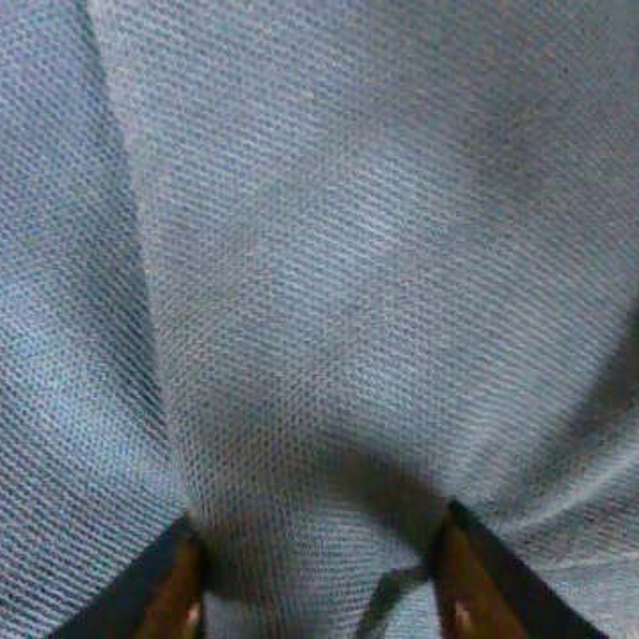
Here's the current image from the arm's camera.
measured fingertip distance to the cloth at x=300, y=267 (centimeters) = 4.5
